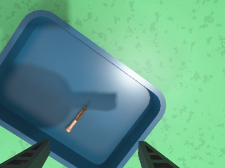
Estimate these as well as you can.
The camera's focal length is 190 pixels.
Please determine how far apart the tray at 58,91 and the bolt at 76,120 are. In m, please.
0.041m
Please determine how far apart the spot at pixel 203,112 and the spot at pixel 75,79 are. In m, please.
0.167m
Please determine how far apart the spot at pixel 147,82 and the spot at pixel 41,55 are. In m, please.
0.125m
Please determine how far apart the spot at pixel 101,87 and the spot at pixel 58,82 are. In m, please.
0.052m
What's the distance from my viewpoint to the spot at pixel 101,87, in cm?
23.3cm
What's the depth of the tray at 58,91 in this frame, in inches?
9.0in
